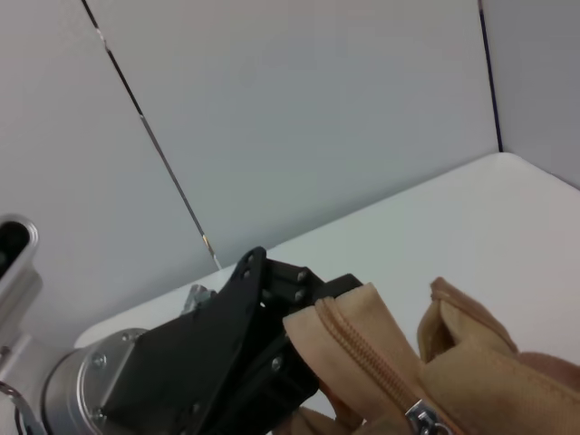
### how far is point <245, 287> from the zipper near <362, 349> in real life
7.2 centimetres

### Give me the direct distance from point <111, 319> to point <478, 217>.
45.6 centimetres

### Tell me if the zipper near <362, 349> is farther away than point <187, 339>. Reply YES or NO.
NO

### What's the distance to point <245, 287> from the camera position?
23.1 centimetres

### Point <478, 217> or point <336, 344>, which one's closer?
point <336, 344>

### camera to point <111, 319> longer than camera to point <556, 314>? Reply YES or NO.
YES

